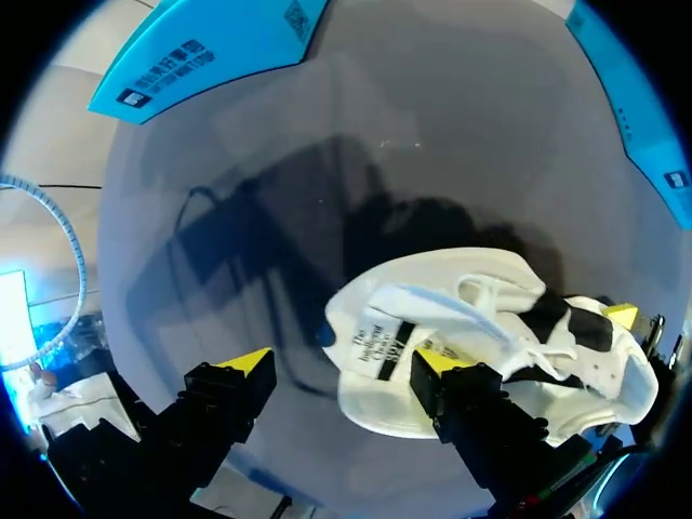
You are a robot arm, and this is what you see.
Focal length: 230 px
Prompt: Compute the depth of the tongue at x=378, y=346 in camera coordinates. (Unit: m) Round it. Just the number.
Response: 0.12

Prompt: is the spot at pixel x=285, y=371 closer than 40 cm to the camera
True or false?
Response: true

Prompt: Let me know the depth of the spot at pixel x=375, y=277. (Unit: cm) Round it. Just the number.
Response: 12

